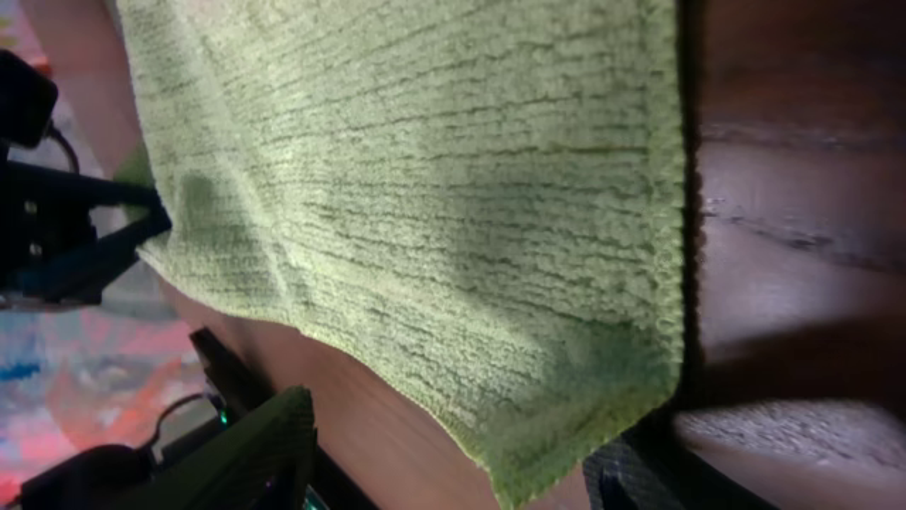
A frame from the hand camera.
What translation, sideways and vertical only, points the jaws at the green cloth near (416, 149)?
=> 0.007m to the left, 0.049m up
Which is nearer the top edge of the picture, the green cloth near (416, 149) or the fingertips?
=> the green cloth near (416, 149)
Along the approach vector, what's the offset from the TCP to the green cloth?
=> about 0.034m
